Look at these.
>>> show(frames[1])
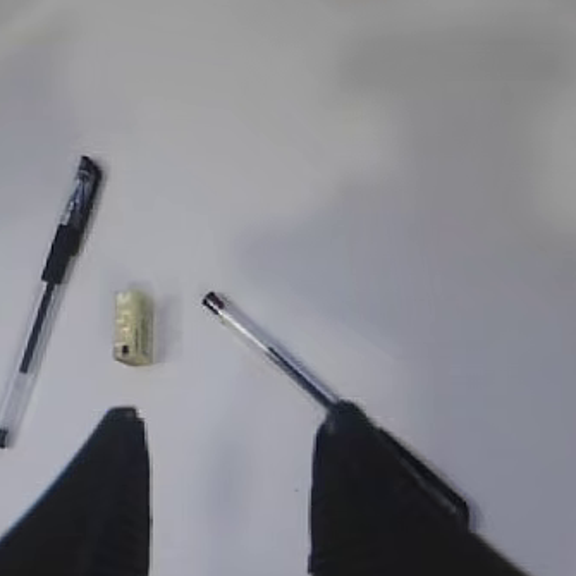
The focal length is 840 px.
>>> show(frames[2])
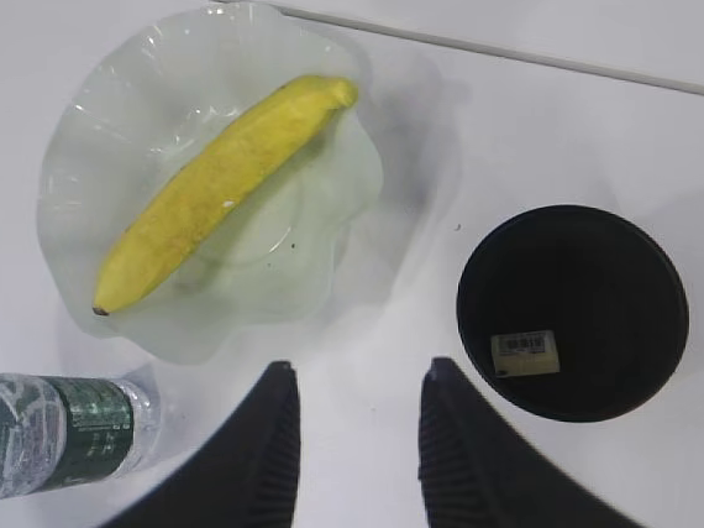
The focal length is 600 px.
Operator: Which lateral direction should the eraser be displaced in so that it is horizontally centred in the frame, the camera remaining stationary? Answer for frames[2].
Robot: left
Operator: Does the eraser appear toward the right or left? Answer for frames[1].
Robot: left
